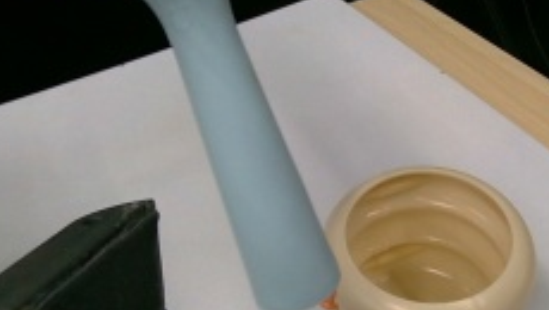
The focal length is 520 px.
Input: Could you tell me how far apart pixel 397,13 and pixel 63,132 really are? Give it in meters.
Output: 0.377 meters.
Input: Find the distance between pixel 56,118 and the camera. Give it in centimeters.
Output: 50.9 centimeters.
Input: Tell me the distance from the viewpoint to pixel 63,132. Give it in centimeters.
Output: 49.2 centimeters.
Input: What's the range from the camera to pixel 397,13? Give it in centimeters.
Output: 60.6 centimeters.
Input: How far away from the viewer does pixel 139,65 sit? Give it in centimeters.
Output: 55.5 centimeters.
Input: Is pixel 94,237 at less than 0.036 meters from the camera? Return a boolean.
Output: False
